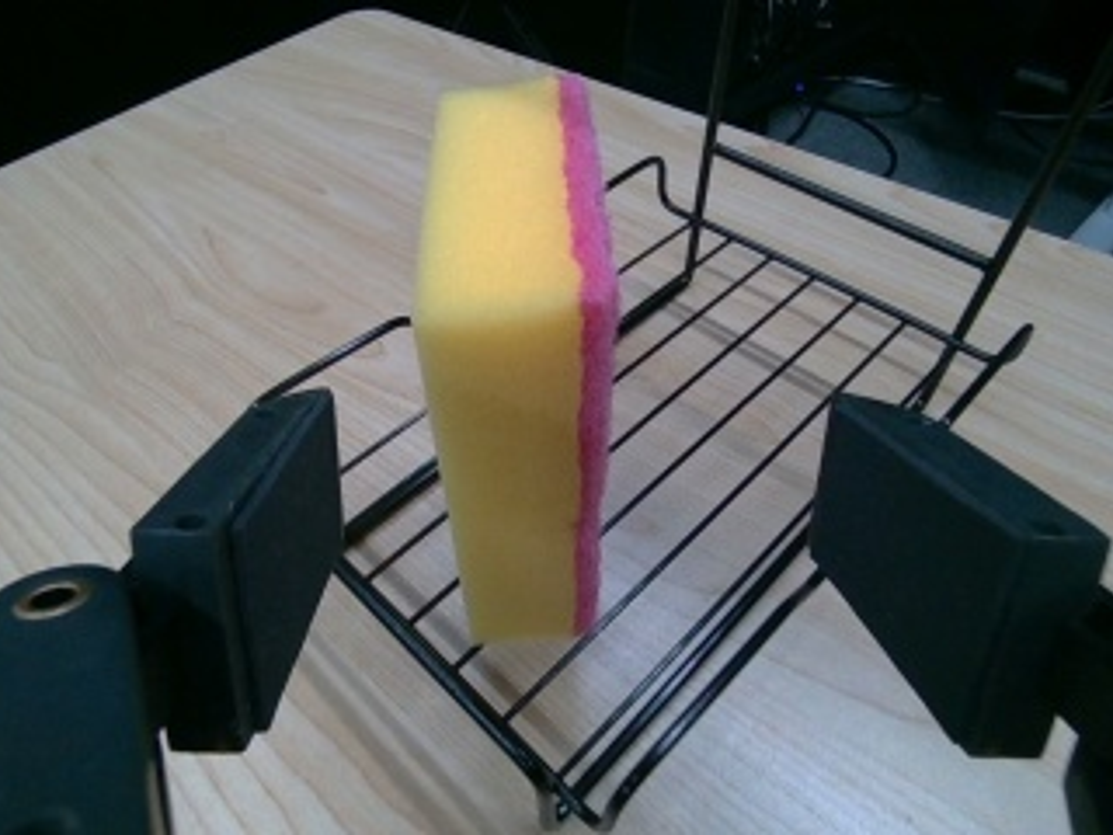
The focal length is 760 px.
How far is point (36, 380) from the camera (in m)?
0.31
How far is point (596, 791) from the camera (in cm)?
19.5
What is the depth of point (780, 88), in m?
1.62
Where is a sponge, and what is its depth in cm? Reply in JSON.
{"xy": [516, 287], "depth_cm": 10.5}
